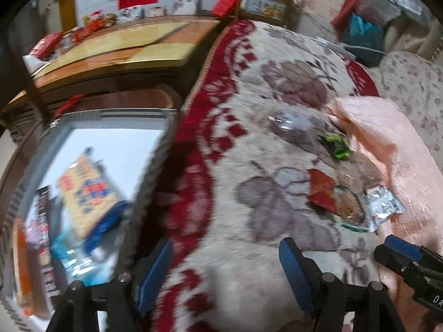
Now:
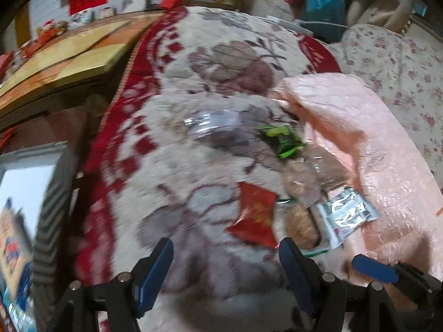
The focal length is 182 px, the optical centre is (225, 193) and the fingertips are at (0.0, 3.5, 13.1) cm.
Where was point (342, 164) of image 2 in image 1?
[378, 169]
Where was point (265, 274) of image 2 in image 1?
[329, 235]
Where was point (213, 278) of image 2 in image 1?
[296, 231]
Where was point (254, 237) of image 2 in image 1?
[326, 206]
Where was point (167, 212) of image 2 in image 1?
[259, 181]
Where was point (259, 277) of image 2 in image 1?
[326, 236]
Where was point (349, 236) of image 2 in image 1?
[382, 223]
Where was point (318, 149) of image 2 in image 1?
[362, 156]
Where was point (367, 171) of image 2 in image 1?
[397, 175]
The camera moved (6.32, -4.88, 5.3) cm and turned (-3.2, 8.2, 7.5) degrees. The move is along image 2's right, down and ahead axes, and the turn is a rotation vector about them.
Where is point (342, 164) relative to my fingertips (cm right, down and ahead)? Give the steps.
In image 1: (378, 169)
Lens distortion: too large to triangulate
Estimated depth ≈ 21.8 cm
Right of the camera ≈ 16.6 cm
Down from the camera ≈ -4.1 cm
Offset = (right, down, depth) - fingertips = (16.6, -4.1, 21.8) - (0.0, 3.5, 13.1) = (16.6, -7.6, 8.7) cm
Between the fingers? no
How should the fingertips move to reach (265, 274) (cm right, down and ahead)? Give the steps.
In image 1: (329, 235)
Lens distortion: large, but it mostly cancels out here
Without the rotation = (329, 235) rotated by (3.2, -8.2, -7.5) degrees = (300, 211)
Disparity in y = 211 - 274 = -63 px
Pixels from centre = 211 - 193 = 18 px
Depth = (focal length · move down - pixels from centre · move ahead) / disparity = (182 · (-4.88) - 18 · 5.3) / (-63) = (-888.16 - 95.4) / (-63) = -983.56 / (-63) = 15.6 cm
Right of the camera ≈ 3.7 cm
Down from the camera ≈ 7.7 cm
Offset = (right, down, depth) - fingertips = (3.7, 7.7, 15.6) - (0.0, 3.5, 13.1) = (3.7, 4.2, 2.5) cm
Between the fingers? no
